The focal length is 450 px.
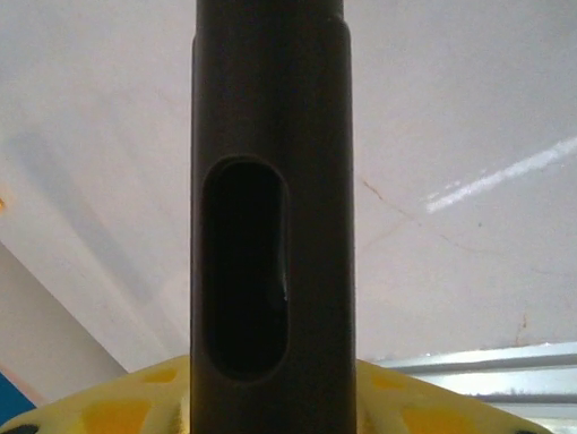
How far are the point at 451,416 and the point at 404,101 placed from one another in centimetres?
15.1

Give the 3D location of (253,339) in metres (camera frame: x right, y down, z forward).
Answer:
(-0.005, 0.016, 0.057)

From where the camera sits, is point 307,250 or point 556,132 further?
point 556,132

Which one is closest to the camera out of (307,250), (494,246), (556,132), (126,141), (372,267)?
(307,250)

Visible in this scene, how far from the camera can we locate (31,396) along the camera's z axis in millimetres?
711

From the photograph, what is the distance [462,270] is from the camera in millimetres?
235

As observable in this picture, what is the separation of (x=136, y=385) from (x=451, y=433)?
2.13 inches

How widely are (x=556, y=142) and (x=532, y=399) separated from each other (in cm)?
16.9

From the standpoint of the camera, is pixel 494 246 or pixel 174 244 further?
pixel 174 244

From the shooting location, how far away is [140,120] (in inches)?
12.09

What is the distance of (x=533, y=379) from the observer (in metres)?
0.26

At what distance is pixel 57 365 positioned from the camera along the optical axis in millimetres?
748

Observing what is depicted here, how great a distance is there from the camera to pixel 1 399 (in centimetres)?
68.6

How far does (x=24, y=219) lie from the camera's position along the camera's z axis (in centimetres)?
57.7

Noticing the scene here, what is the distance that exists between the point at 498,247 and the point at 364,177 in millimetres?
72

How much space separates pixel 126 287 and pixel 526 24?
1.574ft

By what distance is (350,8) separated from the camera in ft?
0.60

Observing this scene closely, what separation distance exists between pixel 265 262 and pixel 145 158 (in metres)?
0.30

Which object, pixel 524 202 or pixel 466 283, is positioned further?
pixel 466 283

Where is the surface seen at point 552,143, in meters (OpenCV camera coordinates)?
(0.102, -0.028, 0.174)

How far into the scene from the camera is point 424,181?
0.705 ft

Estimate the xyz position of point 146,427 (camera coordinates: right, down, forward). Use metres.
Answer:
(-0.022, 0.032, 0.066)

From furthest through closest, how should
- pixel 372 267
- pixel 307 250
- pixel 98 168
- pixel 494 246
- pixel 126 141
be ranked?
pixel 98 168 > pixel 126 141 > pixel 372 267 > pixel 494 246 > pixel 307 250
